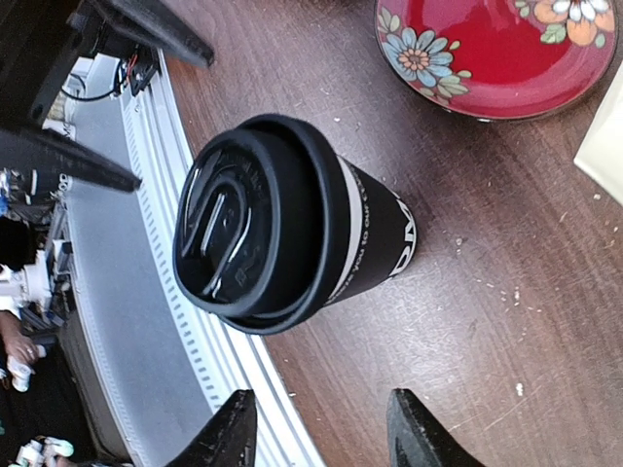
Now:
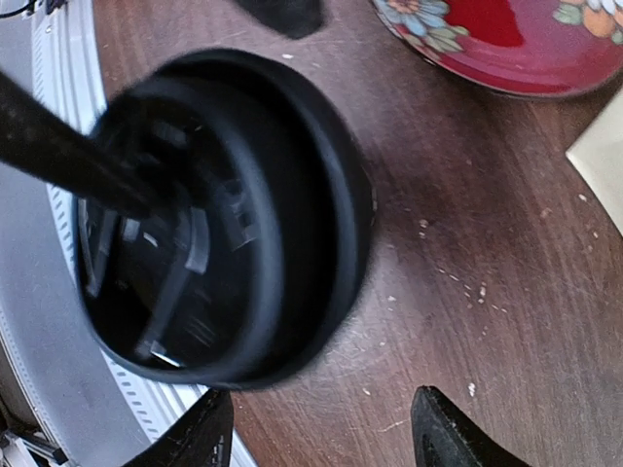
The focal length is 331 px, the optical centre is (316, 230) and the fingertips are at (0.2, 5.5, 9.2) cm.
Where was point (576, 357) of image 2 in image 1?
[618, 350]
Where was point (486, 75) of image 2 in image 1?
[491, 108]
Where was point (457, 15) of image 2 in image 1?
[460, 61]
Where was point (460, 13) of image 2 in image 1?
[463, 59]
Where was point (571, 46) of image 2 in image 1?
[560, 61]
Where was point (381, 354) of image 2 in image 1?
[435, 360]
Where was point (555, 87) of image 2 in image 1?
[551, 101]
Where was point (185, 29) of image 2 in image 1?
[254, 105]
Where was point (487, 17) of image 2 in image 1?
[485, 58]
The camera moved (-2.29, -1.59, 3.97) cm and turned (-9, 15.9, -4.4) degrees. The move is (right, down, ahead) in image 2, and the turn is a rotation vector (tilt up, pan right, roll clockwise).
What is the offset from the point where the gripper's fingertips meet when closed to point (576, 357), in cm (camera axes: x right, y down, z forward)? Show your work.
Same point in image 1: (618, 350)
Lens distortion: too large to triangulate
Depth ≈ 14.2 cm
Right of the camera ≈ 15.3 cm
Down from the camera ≈ 7.4 cm
From the fingertips = (right, down, depth) - fingertips = (15.3, 7.4, 14.2) - (0.2, 5.5, 9.2) = (15.1, 1.9, 5.0) cm
Between the fingers? no
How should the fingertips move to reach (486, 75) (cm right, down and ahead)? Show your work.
Same point in image 1: (491, 108)
Lens distortion: noticeable, but triangulation still works here
With the camera's turn undone = (491, 108) rotated by (9, -15.9, 4.4) degrees = (404, 72)
Parallax in x = 404 - 486 = -82 px
Pixels from centre = 404 - 316 = 88 px
Depth = (focal length * move right - pixels from centre * move ahead) / parallax = (331 * (-2.29) - 88 * 3.97) / (-82) = (-757.99 - 349.36) / (-82) = -1107.35 / (-82) = 13.5 cm
Right of the camera ≈ 8.3 cm
Down from the camera ≈ -7.6 cm
From the fingertips = (right, down, depth) - fingertips = (8.3, -7.6, 13.5) - (0.2, 5.5, 9.2) = (8.1, -13.1, 4.3) cm
Between the fingers? no
